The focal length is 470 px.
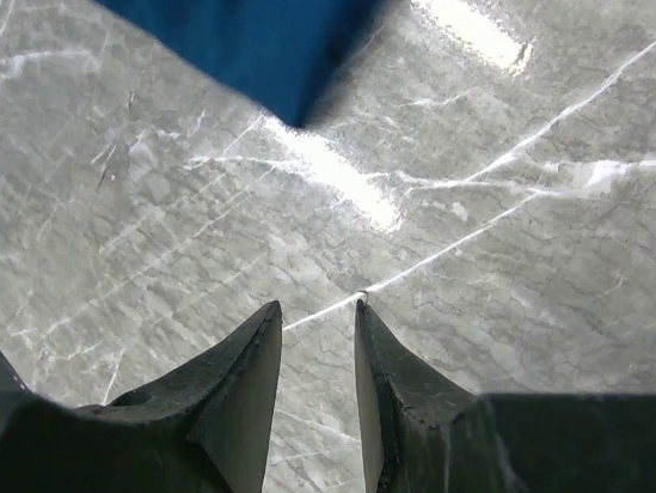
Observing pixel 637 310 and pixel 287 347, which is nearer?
pixel 637 310

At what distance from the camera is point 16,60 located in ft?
1.125

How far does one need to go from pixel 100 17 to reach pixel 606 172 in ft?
0.966

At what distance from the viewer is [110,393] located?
1.210 feet

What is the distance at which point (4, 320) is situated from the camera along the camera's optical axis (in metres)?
0.431

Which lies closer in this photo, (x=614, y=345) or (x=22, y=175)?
(x=614, y=345)

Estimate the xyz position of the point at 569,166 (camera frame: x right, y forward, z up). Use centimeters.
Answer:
(9.4, 18.2, 3.1)

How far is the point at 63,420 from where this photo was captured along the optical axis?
0.131 ft

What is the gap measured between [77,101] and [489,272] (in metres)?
0.287

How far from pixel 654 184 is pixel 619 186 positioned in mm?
11

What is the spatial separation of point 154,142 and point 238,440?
24.0 cm

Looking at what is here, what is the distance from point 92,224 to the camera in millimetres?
336

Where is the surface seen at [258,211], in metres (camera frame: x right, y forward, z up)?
(-0.038, 0.261, 0.019)

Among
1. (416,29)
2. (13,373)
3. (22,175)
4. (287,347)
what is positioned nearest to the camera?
(416,29)

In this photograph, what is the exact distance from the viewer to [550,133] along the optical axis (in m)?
0.183

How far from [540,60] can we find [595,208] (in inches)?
2.40

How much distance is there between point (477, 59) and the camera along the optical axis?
191 mm

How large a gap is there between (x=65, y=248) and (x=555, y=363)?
0.343 m

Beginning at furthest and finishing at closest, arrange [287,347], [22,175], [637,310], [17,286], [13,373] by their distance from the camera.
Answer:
[13,373] > [17,286] > [22,175] > [287,347] > [637,310]

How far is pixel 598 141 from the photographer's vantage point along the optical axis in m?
0.176

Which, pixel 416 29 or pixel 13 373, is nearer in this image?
pixel 416 29

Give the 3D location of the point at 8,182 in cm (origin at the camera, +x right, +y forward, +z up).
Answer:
(-25.8, 38.0, 5.2)

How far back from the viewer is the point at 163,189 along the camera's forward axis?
0.295m
